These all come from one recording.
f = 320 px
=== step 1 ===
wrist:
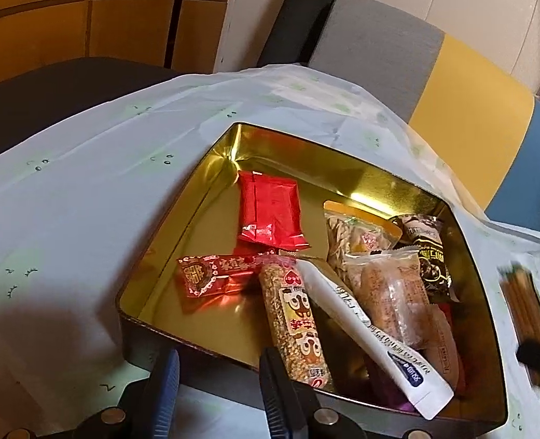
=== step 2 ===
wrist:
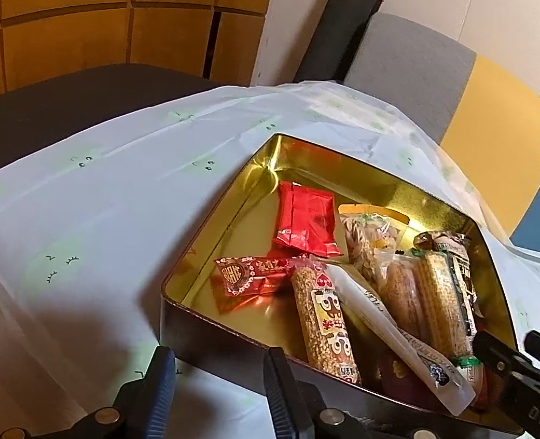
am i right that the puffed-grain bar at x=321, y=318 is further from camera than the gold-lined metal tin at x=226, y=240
No.
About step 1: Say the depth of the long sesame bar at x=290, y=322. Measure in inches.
About 7.4 inches from the camera.
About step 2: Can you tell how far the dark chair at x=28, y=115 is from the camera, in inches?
Estimated at 15.6 inches.
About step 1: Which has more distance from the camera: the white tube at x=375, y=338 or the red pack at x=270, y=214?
The red pack is deeper.
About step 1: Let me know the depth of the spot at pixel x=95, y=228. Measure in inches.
9.4 inches from the camera.
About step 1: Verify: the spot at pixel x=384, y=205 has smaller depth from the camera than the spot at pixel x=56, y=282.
No.
